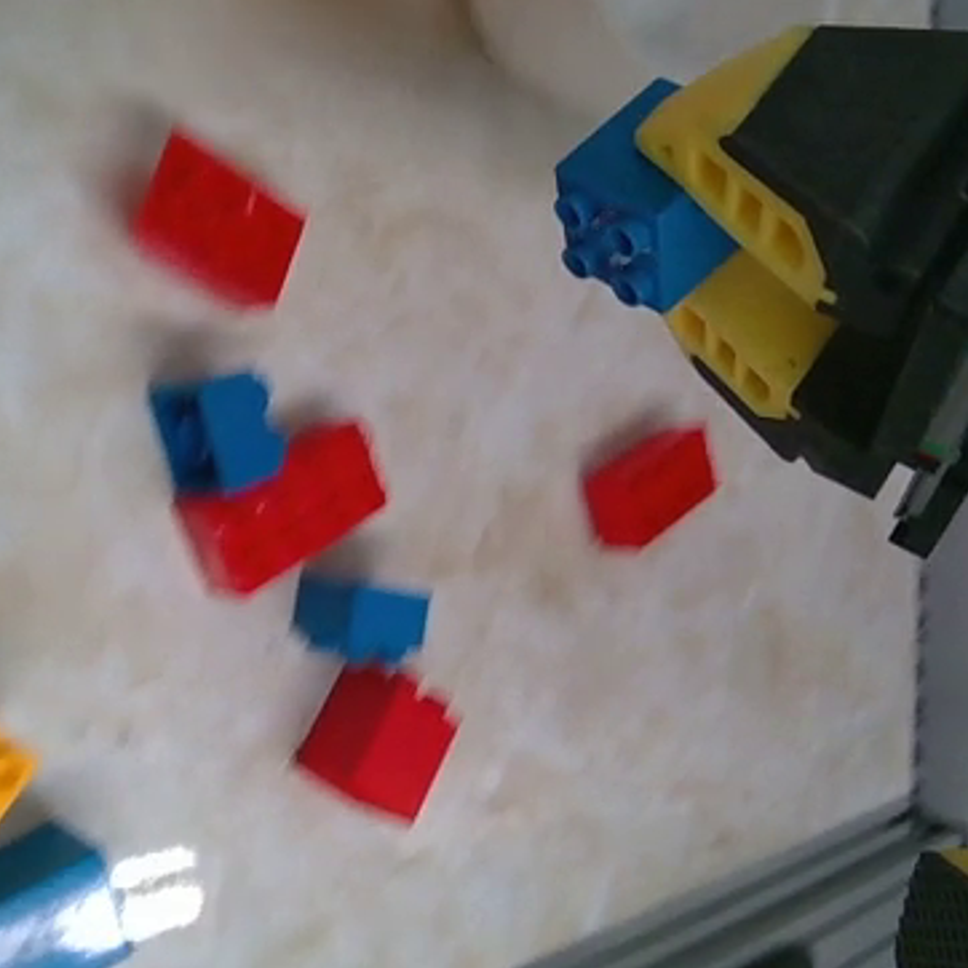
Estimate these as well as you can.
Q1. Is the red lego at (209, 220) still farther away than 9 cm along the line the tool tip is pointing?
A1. yep

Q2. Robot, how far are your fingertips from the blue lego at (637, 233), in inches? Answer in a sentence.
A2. The blue lego at (637, 233) lies roughly 7 in from the fingertips.

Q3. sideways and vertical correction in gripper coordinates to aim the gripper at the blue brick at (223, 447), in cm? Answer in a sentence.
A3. The in-plane displacement from the gripper axis to the blue brick at (223, 447) amounts to 5 cm left and 4 cm down.

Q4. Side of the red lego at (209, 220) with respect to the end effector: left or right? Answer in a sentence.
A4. Compared with the jaws, the red lego at (209, 220) is off to the left.

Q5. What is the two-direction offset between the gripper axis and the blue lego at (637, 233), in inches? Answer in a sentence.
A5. Aligning the claw with the blue lego at (637, 233) in the gripper frame takes 2 in right and 1 in up.

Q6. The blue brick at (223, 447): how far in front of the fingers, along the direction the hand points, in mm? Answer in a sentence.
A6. Along where the gripper points, the separation between its tips and the blue brick at (223, 447) is 200 mm.

